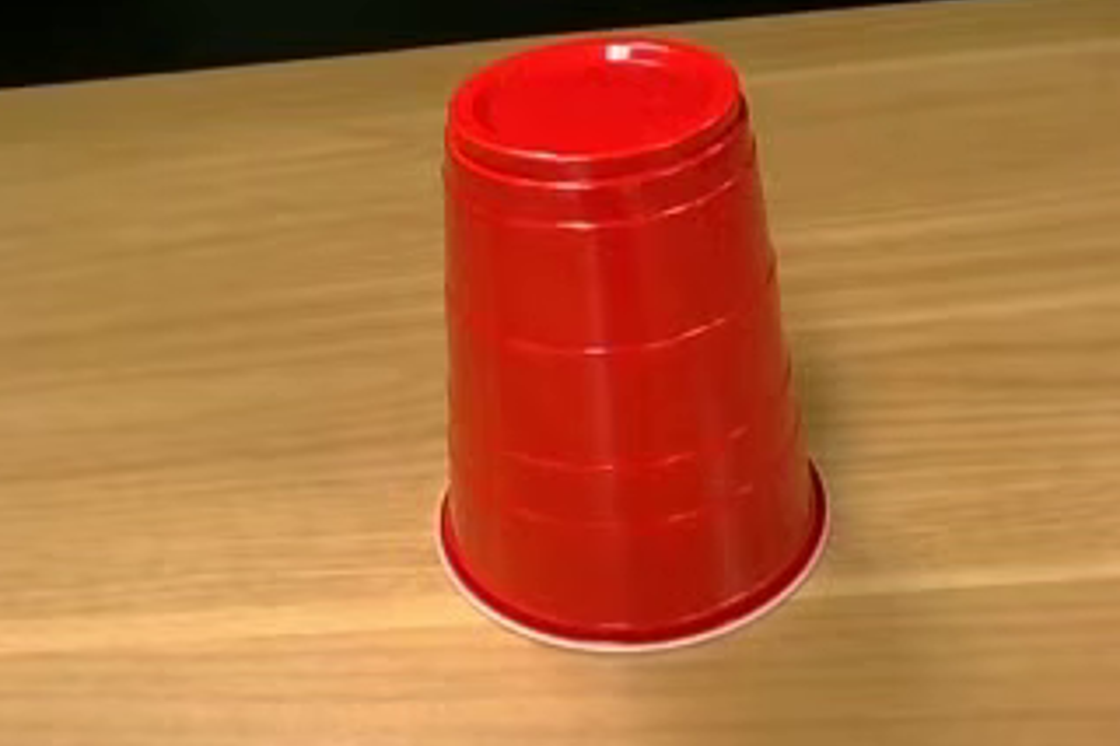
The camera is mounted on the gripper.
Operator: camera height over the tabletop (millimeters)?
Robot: 229 millimeters.
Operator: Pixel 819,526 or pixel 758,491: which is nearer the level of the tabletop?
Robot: Pixel 819,526.
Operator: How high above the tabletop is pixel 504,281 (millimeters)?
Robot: 85 millimeters.
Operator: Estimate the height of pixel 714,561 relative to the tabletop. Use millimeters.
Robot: 17 millimeters.
